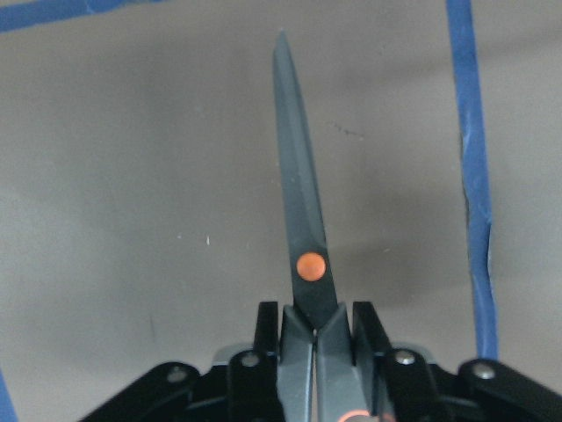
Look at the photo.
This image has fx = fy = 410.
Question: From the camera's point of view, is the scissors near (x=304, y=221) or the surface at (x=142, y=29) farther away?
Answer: the surface at (x=142, y=29)

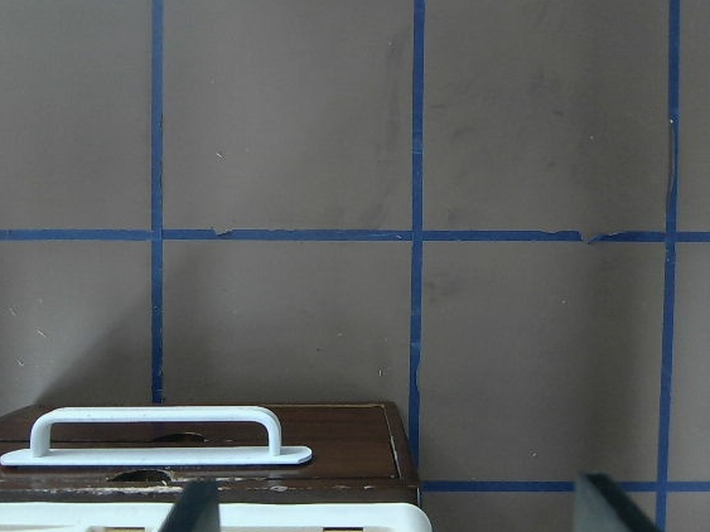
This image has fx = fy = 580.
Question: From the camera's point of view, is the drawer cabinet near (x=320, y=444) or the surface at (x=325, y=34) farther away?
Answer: the surface at (x=325, y=34)

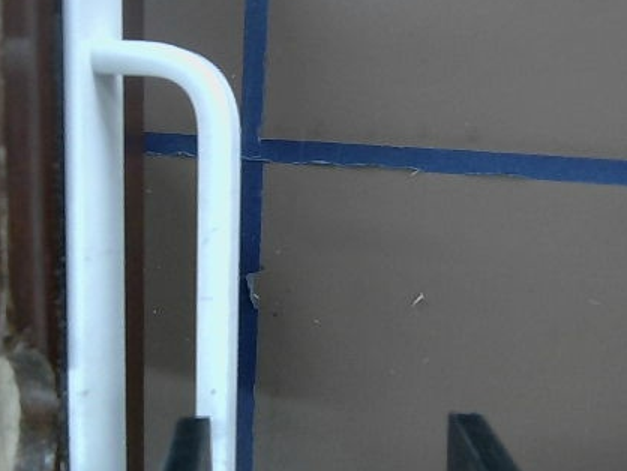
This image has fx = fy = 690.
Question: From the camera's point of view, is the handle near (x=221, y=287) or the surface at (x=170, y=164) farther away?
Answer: the surface at (x=170, y=164)

